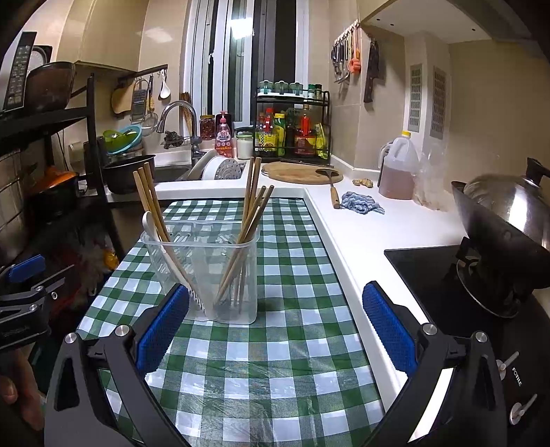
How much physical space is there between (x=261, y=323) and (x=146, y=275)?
0.855 ft

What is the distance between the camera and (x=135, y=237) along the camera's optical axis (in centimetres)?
78.8

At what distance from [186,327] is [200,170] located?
0.760 metres

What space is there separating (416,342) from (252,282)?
9.18 inches

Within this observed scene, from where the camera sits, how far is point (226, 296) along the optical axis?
27.9cm

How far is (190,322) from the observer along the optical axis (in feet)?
0.967

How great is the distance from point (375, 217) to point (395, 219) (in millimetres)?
65

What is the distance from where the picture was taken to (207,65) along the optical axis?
104.8cm

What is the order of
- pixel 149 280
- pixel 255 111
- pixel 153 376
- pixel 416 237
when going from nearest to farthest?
1. pixel 153 376
2. pixel 149 280
3. pixel 416 237
4. pixel 255 111

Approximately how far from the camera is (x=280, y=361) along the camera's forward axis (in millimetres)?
246

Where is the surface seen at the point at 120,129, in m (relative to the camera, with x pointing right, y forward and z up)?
(-1.018, 1.044, 0.626)

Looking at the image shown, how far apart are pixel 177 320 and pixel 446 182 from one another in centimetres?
95.2

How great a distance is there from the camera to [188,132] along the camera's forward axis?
118.5 cm

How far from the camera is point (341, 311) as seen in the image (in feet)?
1.065

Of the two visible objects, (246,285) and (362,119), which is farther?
(362,119)

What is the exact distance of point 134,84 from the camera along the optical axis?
0.927m

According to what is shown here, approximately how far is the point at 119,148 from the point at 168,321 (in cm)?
124.5

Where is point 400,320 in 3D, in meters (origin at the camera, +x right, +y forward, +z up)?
(0.054, 0.074, -0.042)

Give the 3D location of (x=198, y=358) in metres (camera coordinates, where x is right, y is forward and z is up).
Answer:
(-0.105, 0.240, -0.185)

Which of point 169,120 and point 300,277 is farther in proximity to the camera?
point 169,120

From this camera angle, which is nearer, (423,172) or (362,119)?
(423,172)

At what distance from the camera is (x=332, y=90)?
95.8cm

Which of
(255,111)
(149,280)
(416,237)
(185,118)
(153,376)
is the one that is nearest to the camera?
(153,376)
